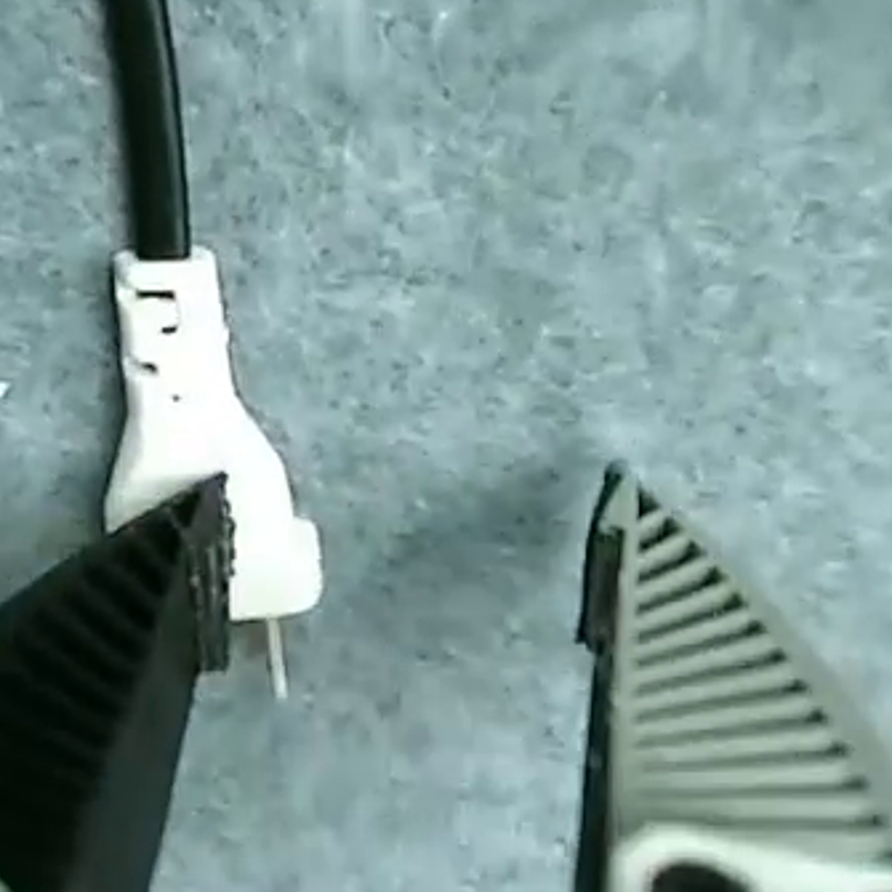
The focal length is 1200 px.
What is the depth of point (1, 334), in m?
0.121
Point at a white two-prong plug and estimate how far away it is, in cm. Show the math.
Position in the image: (190, 432)
Edge pixels: (103, 510), (273, 447)
Apparent size = √((273 - 103)² + (510 - 447)²) = 181 px
Physical size ≈ 2.0 cm
Distance = focal length × physical size / apparent size = 1200 × 2.0 / 181 = 13.3 cm
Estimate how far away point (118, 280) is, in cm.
11.6
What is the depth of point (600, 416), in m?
0.125
